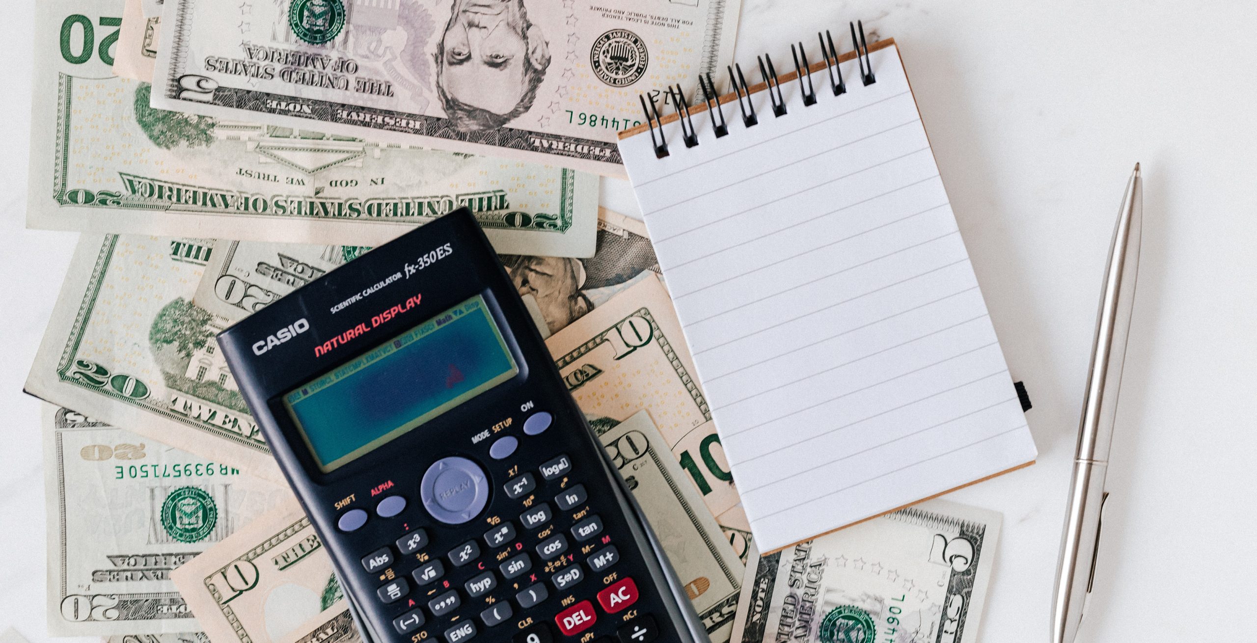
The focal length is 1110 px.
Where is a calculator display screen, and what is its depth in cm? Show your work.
Location: (401, 383)
Edges: (303, 436), (499, 333)
Span in pixels = sqrt((499 - 303)^2 + (436 - 333)^2) = 221 px
Real span ≈ 5.7 cm
Depth = focal length * real span / span in pixels = 1110 * 5.7 / 221 = 28.6 cm
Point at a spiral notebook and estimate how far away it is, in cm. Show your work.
Location: (824, 293)
Edges: (741, 70), (899, 507)
Span in pixels = sqrt((899 - 741)^2 + (507 - 70)^2) = 465 px
Real span ≈ 12.8 cm
Depth = focal length * real span / span in pixels = 1110 * 12.8 / 465 = 30.6 cm
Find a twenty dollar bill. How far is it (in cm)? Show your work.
Location: (132, 525)
Edges: (54, 633), (182, 452)
Span in pixels = sqrt((182 - 54)^2 + (633 - 452)^2) = 222 px
Real span ≈ 6.4 cm
Depth = focal length * real span / span in pixels = 1110 * 6.4 / 222 = 32.0 cm
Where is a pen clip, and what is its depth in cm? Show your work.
Location: (1098, 544)
Edges: (1085, 610), (1105, 491)
Span in pixels = sqrt((1105 - 1085)^2 + (610 - 491)^2) = 121 px
Real span ≈ 3.4 cm
Depth = focal length * real span / span in pixels = 1110 * 3.4 / 121 = 31.2 cm
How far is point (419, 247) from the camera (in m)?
0.29
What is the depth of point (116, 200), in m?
0.32
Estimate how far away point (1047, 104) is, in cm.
31.3
